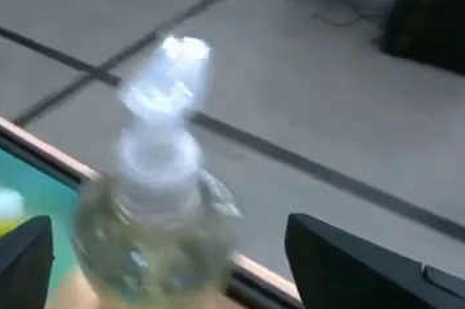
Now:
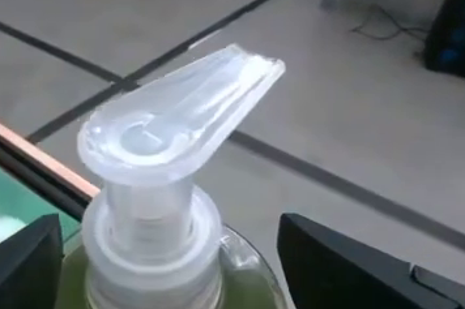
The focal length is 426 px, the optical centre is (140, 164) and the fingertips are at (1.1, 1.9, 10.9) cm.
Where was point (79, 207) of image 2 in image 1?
[72, 182]
